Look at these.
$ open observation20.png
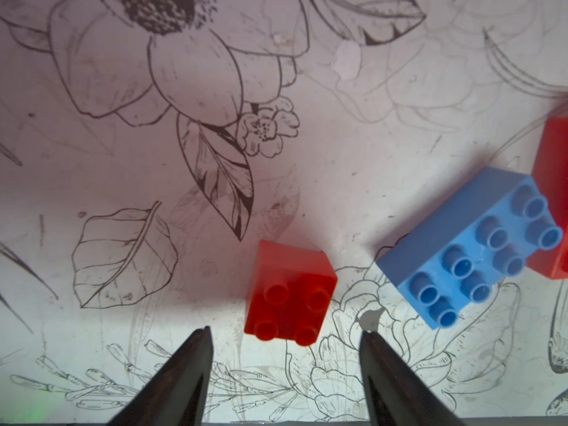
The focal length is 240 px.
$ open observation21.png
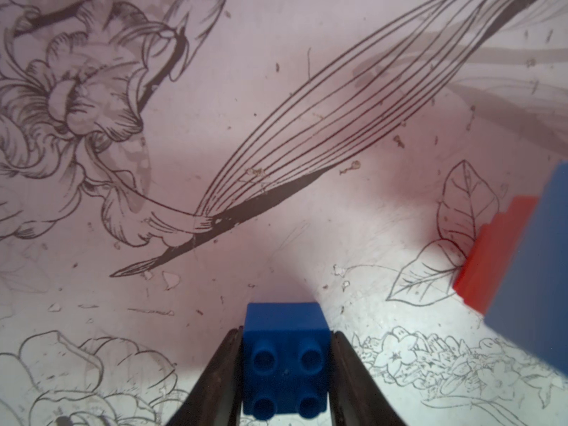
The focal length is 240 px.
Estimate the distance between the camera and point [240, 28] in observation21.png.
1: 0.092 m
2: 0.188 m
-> 1
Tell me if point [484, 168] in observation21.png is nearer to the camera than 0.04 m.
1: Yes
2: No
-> 2
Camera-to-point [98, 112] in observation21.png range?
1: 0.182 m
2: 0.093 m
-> 2
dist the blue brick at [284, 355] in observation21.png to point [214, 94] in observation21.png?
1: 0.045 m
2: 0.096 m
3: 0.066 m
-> 2
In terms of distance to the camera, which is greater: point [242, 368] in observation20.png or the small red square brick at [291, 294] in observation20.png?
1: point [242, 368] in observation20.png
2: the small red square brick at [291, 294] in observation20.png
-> 1
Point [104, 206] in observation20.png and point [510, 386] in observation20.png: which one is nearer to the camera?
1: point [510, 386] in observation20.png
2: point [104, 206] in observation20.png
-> 2
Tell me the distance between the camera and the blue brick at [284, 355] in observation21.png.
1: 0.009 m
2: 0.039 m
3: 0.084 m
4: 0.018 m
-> 3
